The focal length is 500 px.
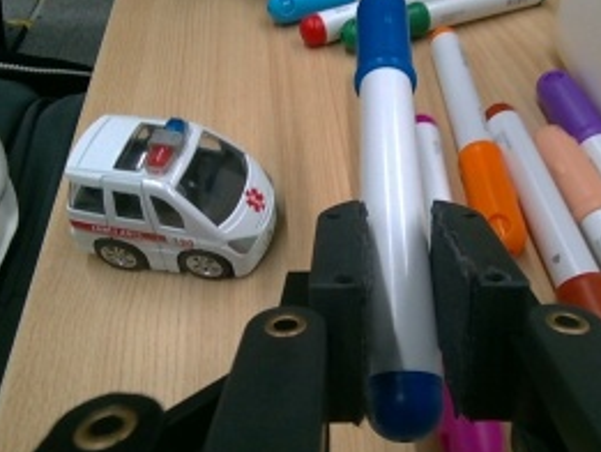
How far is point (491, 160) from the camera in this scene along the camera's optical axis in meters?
0.177

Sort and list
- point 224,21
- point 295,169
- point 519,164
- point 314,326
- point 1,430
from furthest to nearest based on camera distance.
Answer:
point 224,21, point 295,169, point 519,164, point 1,430, point 314,326

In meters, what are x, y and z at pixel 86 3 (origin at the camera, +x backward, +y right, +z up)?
(-1.485, -0.610, 0.640)

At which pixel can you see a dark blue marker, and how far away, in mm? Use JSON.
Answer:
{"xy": [392, 148], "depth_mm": 136}

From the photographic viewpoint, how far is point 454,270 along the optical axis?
0.262 feet

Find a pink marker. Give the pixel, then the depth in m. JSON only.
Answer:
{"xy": [473, 443], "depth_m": 0.098}

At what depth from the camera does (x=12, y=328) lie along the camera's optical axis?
0.228m

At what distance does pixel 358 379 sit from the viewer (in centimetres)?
7.6

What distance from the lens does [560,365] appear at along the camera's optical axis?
5.8 centimetres

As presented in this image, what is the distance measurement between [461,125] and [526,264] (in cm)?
6.1

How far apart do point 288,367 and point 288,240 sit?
11.7 centimetres

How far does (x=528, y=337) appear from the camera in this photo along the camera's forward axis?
0.219ft

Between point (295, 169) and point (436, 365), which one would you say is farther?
point (295, 169)

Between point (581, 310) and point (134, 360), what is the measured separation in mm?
126

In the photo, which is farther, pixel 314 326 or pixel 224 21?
pixel 224 21

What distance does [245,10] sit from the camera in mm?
276

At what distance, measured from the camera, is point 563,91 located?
203mm

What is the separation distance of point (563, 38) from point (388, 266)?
18.5 centimetres

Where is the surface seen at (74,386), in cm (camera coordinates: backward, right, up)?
(-15.0, -6.3, -4.5)
